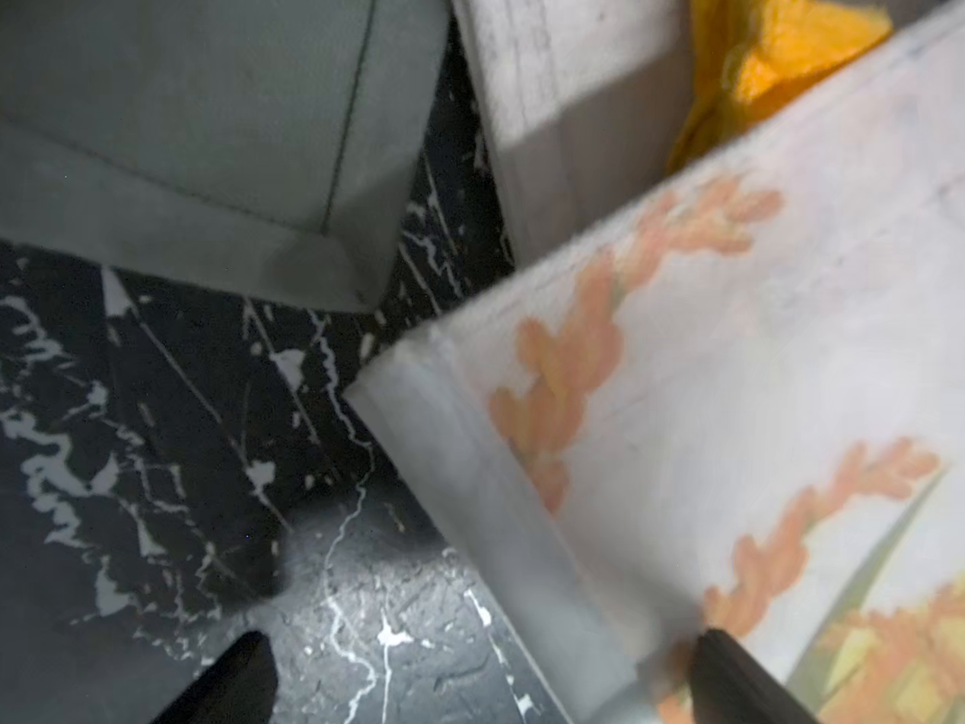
What is the separation between the fingertips and the cloth @ (769, 36), in mm?
Answer:
114 millimetres
